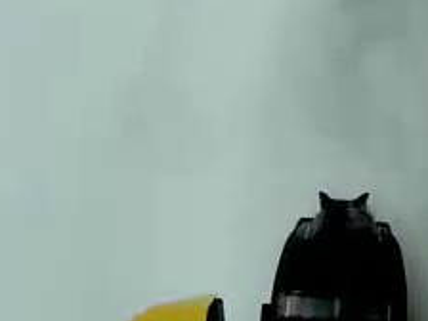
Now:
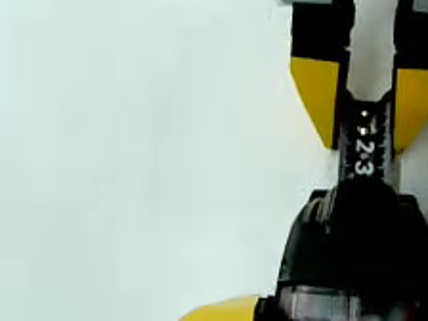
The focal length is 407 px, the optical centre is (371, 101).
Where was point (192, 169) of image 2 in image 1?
[189, 194]
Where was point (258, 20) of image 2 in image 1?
[253, 57]
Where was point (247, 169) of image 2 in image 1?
[240, 195]
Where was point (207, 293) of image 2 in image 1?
hidden
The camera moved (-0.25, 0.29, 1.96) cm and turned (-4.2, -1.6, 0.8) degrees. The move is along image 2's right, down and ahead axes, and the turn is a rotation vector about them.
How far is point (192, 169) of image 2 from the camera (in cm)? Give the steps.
Match in image 1: (189, 194)
Lens distortion: too large to triangulate
Estimated depth ≈ 18.9 cm
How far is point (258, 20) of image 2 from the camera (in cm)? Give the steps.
Match in image 1: (253, 57)
Lens distortion: too large to triangulate
Estimated depth ≈ 22.5 cm
